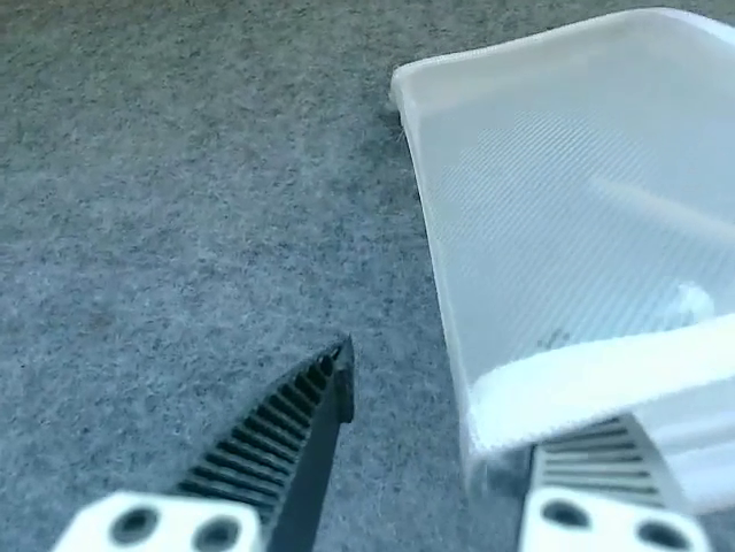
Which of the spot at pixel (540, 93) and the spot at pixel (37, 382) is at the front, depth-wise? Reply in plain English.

Between the spot at pixel (37, 382) and the spot at pixel (540, 93), the nearer to the camera turns out to be the spot at pixel (37, 382).

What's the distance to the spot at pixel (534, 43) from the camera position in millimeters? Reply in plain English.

Seen from the camera, the spot at pixel (534, 43) lies at a depth of 266 mm.

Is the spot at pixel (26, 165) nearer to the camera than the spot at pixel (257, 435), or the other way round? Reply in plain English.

Between the spot at pixel (257, 435) and the spot at pixel (26, 165), the one more in the foreground is the spot at pixel (257, 435).

